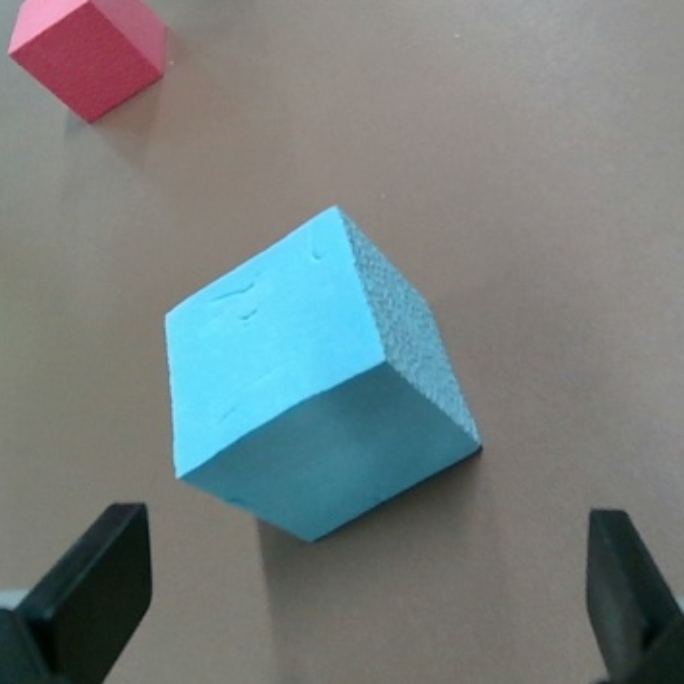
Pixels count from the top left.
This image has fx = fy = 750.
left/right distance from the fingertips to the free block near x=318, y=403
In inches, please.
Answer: 0.6 in to the left
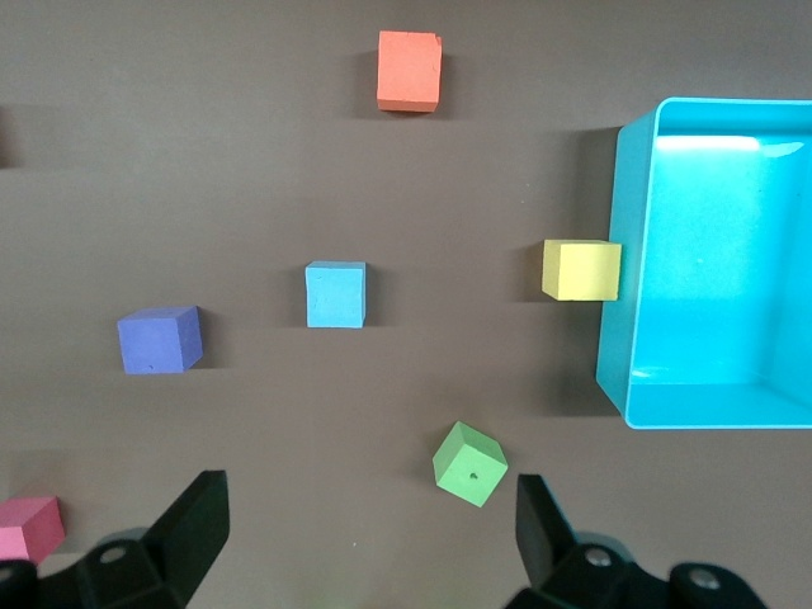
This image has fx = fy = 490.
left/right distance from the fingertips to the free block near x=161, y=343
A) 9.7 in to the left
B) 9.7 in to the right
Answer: A
